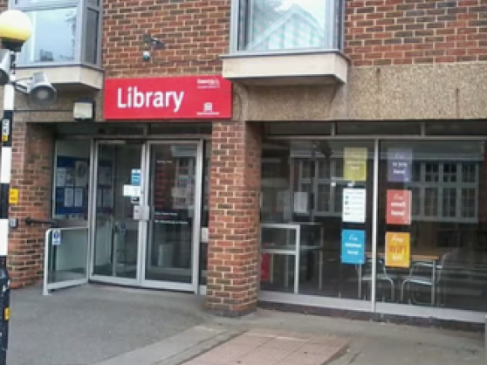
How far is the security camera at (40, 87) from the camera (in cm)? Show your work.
Endpoints: (42, 72), (42, 103)
Real size ≈ 27.4 cm
Size in the image = 103 - 72 = 31 px
Focal length ≈ 660 px
Distance from the camera = focal length × real size / size in the image = 660 × 27.4 / 31 = 583.4 cm
